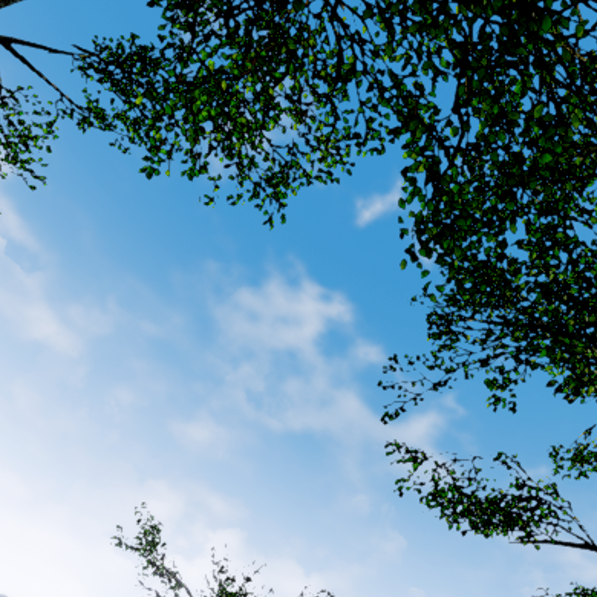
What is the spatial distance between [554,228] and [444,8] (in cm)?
613

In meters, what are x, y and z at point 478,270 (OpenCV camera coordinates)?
(3.86, -0.54, 10.09)

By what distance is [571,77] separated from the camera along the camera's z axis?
7272 mm

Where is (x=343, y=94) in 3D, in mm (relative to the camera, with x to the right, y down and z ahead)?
(1428, -5490, 14523)

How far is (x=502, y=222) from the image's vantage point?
805cm

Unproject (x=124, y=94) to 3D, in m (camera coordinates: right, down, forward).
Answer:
(-9.52, -11.28, 32.07)

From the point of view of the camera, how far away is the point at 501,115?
790 cm

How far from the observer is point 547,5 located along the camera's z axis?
4626 mm

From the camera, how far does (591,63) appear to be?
25.9 feet

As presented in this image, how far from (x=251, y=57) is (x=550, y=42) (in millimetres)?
7294

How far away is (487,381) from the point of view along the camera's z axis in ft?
35.9

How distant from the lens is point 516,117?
7.64 meters

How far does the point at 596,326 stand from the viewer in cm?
754

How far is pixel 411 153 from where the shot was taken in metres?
8.41

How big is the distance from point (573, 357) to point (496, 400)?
11.4ft
